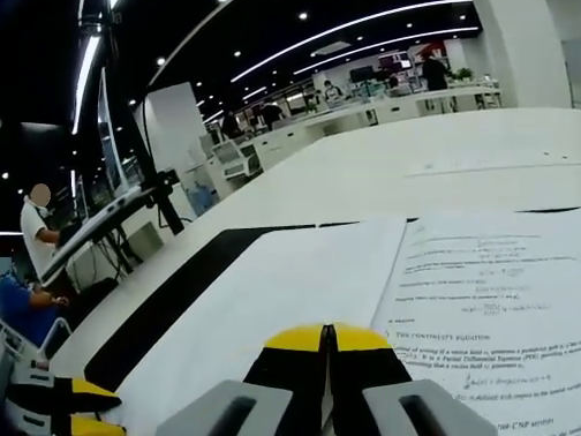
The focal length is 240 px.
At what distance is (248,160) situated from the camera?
3051 millimetres

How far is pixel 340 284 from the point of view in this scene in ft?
0.553

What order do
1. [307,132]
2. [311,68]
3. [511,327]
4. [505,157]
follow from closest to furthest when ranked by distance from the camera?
[511,327] < [505,157] < [307,132] < [311,68]

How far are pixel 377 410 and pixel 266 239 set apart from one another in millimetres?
260

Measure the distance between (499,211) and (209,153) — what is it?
388.1cm

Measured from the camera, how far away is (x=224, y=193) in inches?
135.17

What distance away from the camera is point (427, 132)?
520 mm

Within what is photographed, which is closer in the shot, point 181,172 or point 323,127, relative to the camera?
point 323,127

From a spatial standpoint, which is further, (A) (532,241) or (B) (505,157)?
(B) (505,157)

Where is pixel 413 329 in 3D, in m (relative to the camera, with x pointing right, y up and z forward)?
(0.063, -0.059, 0.107)

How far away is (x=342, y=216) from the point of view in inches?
10.99

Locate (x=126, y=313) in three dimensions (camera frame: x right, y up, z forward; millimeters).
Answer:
(-238, -131, 269)

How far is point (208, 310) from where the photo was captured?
0.208 m

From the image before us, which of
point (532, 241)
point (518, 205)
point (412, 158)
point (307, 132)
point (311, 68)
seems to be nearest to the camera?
point (532, 241)

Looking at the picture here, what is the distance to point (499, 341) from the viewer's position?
2.82 inches

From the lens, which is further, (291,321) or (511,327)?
(291,321)

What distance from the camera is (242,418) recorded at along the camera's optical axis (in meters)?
0.047

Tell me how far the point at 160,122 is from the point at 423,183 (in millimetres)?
4882

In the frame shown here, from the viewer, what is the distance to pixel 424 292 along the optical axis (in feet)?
0.408

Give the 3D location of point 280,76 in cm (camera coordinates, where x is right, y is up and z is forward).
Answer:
(-34.1, 349.8, 533.8)

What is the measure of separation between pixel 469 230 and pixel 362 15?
5.274 m

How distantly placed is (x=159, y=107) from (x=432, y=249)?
5069 mm

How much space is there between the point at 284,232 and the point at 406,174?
0.634ft
